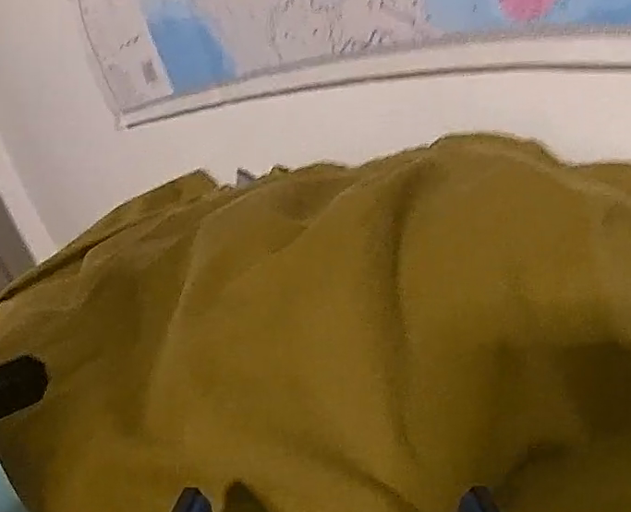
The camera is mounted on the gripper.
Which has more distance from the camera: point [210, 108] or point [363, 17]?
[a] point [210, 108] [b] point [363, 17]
[a]
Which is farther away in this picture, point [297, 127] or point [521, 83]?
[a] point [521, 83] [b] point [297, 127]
[b]
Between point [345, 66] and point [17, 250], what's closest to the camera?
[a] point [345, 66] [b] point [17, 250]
[a]
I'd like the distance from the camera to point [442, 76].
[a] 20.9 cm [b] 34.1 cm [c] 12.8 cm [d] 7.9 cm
[b]
